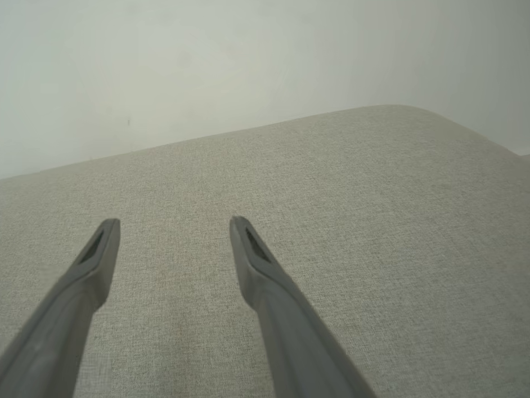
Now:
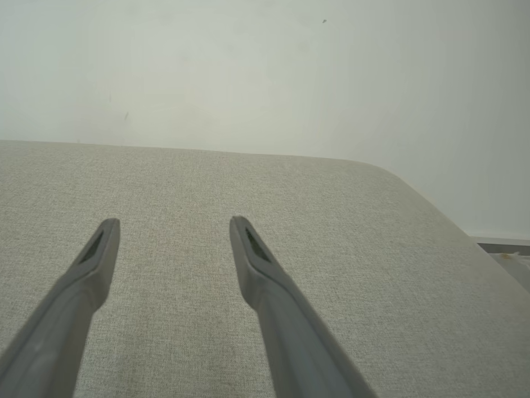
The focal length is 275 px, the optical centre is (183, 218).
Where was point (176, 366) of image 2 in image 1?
[217, 370]
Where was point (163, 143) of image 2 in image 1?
[169, 138]
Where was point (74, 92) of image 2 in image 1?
[73, 112]
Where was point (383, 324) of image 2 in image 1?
[439, 282]
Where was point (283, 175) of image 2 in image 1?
[297, 141]
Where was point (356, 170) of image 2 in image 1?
[379, 115]
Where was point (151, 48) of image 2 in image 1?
[134, 47]
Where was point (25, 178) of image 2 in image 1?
[42, 208]
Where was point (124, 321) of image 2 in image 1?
[157, 331]
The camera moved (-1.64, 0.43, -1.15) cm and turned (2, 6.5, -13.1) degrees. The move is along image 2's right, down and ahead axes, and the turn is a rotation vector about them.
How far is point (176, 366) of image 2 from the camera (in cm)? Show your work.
Same point in image 1: (217, 370)
Lens distortion: small
Corrected for the turn = (217, 370) rotated by (-2, -6.5, 13.1) degrees = (149, 383)
Disparity in x = 149 - 176 = -27 px
Pixels from centre = 149 - 183 = -34 px
Depth = (focal length × move right - pixels from centre × move ahead) / disparity = (275 × (-1.64) - (-34) × (-1.15)) / (-27) = (-451 - 39.1) / (-27) = -490.1 / (-27) = 18.2 cm
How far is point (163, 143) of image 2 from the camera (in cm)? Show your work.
Same point in image 1: (169, 138)
Lens distortion: small
Corrected for the turn = (169, 138) rotated by (-2, -6.5, 13.1) degrees = (155, 143)
Disparity in x = 155 - 163 = -8 px, too small to triangulate
Estimated depth ≈ 66.4 cm
